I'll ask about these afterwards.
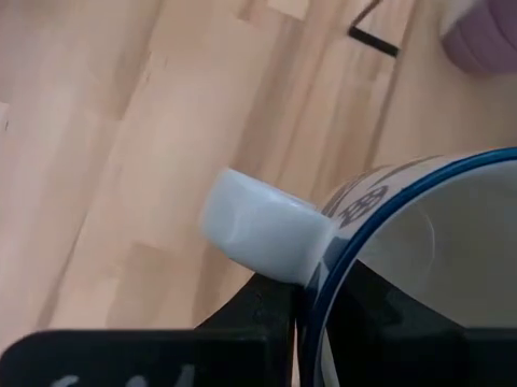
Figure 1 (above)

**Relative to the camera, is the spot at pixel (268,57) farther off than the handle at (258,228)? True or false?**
True.

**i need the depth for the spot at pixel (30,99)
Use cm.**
About 32.2 cm.

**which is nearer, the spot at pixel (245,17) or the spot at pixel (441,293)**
The spot at pixel (441,293).

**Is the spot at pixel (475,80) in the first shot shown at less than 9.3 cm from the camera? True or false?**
False.

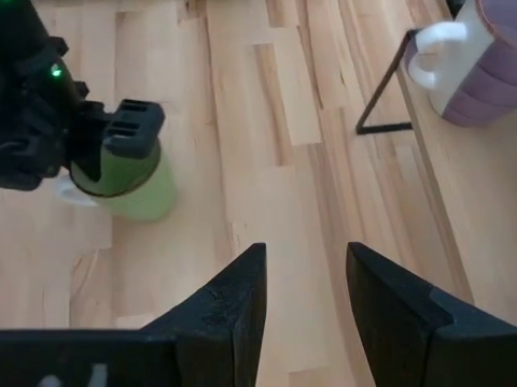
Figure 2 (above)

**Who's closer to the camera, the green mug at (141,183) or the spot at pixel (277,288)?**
The green mug at (141,183).

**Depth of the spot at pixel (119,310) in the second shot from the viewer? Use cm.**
About 39.4 cm.

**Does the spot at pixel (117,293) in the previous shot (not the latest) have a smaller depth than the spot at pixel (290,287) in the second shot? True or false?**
True.

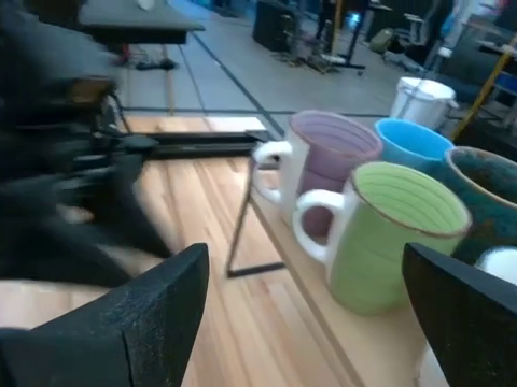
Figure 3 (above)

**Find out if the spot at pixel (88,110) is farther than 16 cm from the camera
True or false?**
True.

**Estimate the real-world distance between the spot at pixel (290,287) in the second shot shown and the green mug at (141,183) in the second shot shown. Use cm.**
About 19.9 cm.

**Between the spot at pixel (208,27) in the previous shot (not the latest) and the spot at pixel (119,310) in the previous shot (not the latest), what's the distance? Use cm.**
About 41.5 cm.

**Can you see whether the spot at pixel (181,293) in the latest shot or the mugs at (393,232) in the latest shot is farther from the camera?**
The mugs at (393,232) in the latest shot.

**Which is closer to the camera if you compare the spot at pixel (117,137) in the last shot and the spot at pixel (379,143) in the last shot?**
The spot at pixel (117,137) in the last shot.

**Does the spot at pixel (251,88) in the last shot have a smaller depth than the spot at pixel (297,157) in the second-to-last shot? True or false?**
False.

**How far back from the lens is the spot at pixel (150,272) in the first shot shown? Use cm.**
About 33.6 cm.

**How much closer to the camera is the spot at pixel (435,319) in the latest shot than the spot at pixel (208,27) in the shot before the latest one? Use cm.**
44.7 cm.

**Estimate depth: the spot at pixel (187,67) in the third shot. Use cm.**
About 360.9 cm.

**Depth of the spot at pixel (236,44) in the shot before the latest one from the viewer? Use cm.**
About 52.1 cm.

